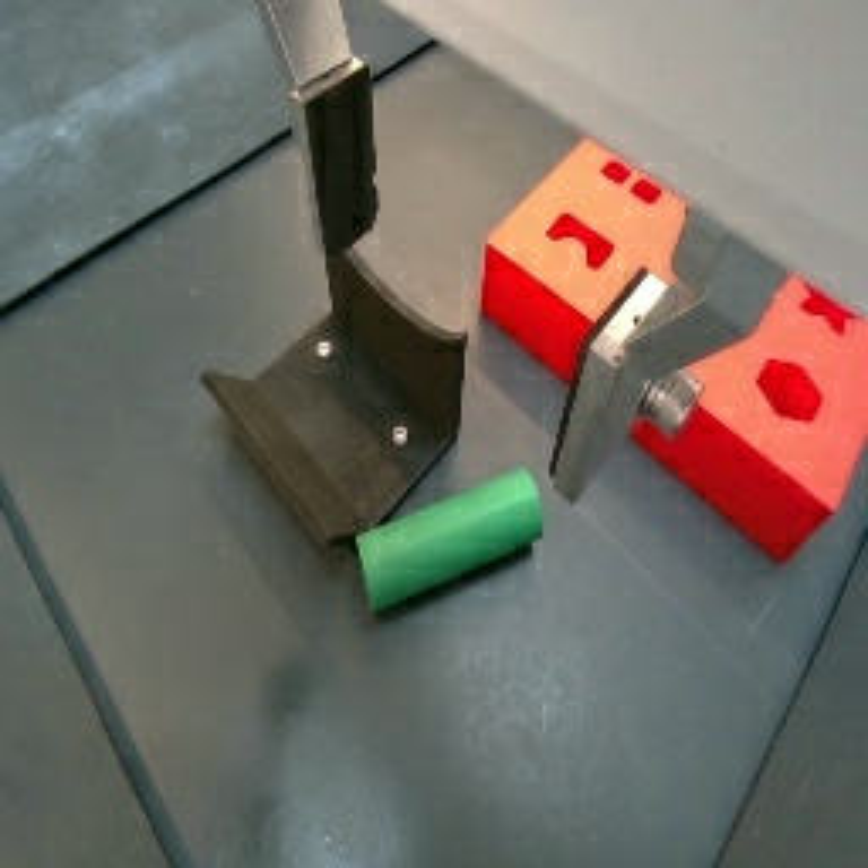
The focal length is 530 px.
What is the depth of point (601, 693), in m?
0.275
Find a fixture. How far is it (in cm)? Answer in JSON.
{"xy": [350, 395], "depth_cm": 34.9}
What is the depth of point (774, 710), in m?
0.272
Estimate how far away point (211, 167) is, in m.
0.449
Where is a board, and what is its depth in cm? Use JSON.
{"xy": [557, 283], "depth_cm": 33.6}
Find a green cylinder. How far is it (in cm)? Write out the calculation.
Pixel: (452, 540)
Edge pixels: (364, 576), (541, 500)
Apparent size = sqrt((541 - 364)^2 + (576 - 500)^2) = 193 px
True size: about 10.1 cm
Depth = focal length * true size / apparent size = 530 * 10.1 / 193 = 27.7 cm
